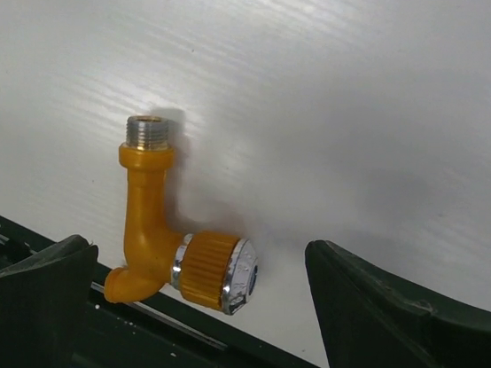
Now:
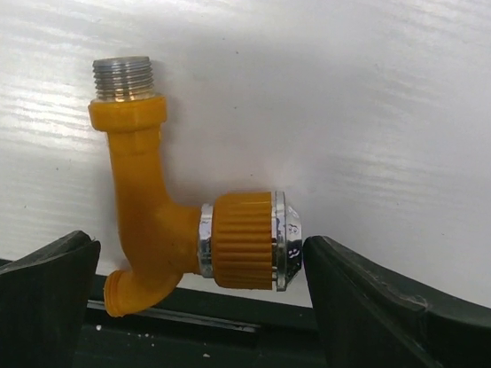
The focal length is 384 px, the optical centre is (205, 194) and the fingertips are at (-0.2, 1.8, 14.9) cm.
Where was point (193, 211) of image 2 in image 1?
[177, 237]
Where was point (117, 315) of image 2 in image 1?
[111, 301]
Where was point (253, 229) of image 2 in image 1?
[212, 262]
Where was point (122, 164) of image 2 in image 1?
[133, 192]
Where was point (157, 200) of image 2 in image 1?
[152, 223]
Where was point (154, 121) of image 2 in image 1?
[160, 167]
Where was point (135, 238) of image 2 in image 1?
[132, 245]
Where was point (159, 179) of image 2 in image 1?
[158, 207]
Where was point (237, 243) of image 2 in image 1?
[199, 269]
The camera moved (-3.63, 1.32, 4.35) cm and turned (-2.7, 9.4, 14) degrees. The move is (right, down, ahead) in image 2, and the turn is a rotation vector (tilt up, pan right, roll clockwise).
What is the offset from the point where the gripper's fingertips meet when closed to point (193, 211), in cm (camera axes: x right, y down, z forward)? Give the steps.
In image 1: (177, 237)
Lens distortion: small
Corrected for the turn = (177, 237) rotated by (2.7, -9.4, -14) degrees = (123, 233)
Disparity in x = 123 − 193 = -70 px
Pixels from centre = 123 − 205 = -82 px
Depth = (focal length × move right − pixels from centre × move ahead) / disparity = (384 × (-3.63) − (-82) × 4.35) / (-70) = (-1393.92 − (-356.7)) / (-70) = -1037.22 / (-70) = 14.8 cm
Right of the camera = (x − centre x) × depth / focal length = (193 − 205) × 14.8 / 384 = -0.5 cm
Down from the camera = (y − centre y) × depth / focal length = (211 − 194) × 14.8 / 384 = 0.7 cm
Offset = (right, down, depth) − fingertips = (-0.5, 0.7, 14.8) − (-0.2, 1.8, 14.9) = (-0.3, -1.1, -0.1) cm
Would the fingertips close on that exact spot? maybe
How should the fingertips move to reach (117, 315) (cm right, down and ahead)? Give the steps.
In image 1: (111, 301)
Lens distortion: small
Corrected for the turn = (111, 301) rotated by (2.7, -9.4, -14) degrees = (72, 315)
Disparity in x = 72 − 117 = -45 px
Pixels from centre = 72 − 205 = -133 px
Depth = (focal length × move right − pixels from centre × move ahead) / disparity = (384 × (-3.63) − (-133) × 4.35) / (-45) = (-1393.92 − (-578.55)) / (-45) = -815.37 / (-45) = 18.1 cm
Right of the camera = (x − centre x) × depth / focal length = (117 − 205) × 18.1 / 384 = -4.1 cm
Down from the camera = (y − centre y) × depth / focal length = (315 − 194) × 18.1 / 384 = 5.7 cm
Offset = (right, down, depth) − fingertips = (-4.1, 5.7, 18.1) − (-0.2, 1.8, 14.9) = (-3.9, 3.9, 3.2) cm
Would the fingertips close on that exact spot? no
